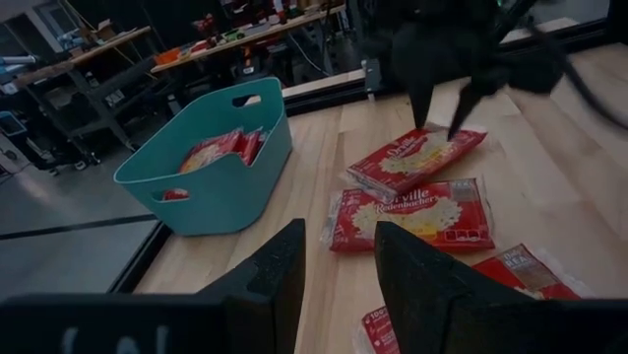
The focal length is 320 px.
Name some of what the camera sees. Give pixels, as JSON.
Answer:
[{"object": "basket", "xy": [211, 163]}]

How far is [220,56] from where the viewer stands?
2.930 metres

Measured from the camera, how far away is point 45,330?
0.034 metres

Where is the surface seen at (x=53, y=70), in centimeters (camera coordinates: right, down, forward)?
(-249.5, -101.9, 305.1)

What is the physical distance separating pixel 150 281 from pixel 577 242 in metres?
0.465

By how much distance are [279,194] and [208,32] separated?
9.933 ft

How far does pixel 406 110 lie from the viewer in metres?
0.557

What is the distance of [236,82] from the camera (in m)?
2.876

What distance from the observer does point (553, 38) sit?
565mm

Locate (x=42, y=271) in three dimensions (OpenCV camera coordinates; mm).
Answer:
(-1825, 636, 2127)

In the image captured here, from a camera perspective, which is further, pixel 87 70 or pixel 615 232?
pixel 87 70

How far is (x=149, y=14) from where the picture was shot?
11.455 ft

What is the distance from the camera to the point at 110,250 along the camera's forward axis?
2066mm

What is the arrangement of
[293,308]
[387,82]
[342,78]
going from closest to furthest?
[293,308]
[387,82]
[342,78]

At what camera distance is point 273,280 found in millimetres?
64

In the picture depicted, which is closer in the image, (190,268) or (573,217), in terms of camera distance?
(573,217)

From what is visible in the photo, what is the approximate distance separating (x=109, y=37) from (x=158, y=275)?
4164 mm

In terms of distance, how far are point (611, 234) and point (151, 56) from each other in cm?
407.1
